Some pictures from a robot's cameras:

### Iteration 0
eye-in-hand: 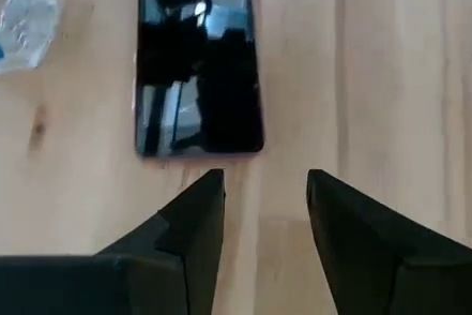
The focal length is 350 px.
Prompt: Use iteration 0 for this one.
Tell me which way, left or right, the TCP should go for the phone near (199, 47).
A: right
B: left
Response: B


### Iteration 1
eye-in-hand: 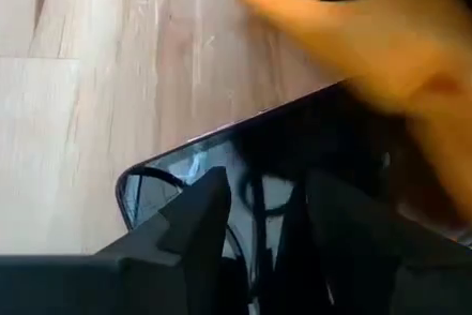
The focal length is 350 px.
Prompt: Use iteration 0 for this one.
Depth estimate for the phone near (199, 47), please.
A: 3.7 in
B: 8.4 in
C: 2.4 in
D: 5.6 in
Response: B

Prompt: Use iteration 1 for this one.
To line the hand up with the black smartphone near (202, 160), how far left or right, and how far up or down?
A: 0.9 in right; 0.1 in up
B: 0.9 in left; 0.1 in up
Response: B

